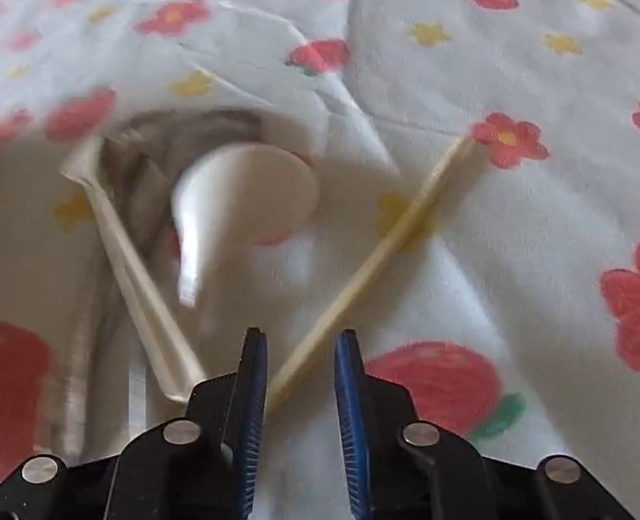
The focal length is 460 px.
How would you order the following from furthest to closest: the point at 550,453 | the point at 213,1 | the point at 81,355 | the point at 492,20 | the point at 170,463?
the point at 213,1 > the point at 492,20 > the point at 81,355 > the point at 550,453 > the point at 170,463

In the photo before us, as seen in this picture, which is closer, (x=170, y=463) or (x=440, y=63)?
(x=170, y=463)

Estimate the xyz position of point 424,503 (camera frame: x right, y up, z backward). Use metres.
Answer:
(0.018, -0.041, -0.069)

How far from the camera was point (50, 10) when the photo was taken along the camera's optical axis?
0.346m

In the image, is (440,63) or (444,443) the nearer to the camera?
(444,443)

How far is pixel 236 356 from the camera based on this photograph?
14.8 centimetres

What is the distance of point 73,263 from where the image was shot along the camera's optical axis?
176 mm

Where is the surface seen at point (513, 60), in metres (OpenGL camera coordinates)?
(0.105, 0.106, -0.217)

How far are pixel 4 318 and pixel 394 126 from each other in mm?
191

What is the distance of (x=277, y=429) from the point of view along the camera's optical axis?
134mm

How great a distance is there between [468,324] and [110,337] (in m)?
0.125

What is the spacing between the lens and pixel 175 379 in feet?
0.448

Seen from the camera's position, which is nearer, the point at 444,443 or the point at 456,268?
the point at 444,443

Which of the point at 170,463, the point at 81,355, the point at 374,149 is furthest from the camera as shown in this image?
the point at 374,149

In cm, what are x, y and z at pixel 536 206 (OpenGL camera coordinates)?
(8.5, 2.0, -16.7)

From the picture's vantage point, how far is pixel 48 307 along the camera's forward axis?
0.543 feet

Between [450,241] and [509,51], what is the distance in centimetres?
13.6

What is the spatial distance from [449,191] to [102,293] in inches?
5.55

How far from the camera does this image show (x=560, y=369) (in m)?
0.133

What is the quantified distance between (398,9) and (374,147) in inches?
5.01

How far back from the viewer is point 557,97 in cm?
20.0

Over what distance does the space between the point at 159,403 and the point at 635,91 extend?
271 mm

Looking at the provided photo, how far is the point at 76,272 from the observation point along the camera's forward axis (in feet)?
0.569
